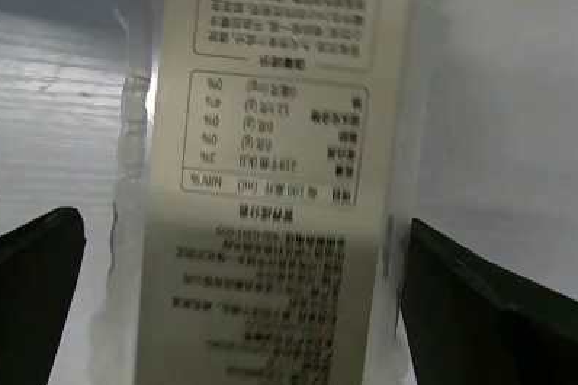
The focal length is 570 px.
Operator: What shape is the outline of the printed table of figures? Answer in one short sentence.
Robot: It is a rectangle with rounded corners.
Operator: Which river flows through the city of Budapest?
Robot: The Danube
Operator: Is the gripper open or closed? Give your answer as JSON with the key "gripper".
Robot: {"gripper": "open"}
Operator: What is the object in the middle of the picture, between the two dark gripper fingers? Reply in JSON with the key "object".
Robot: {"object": "clear container with a printed label"}
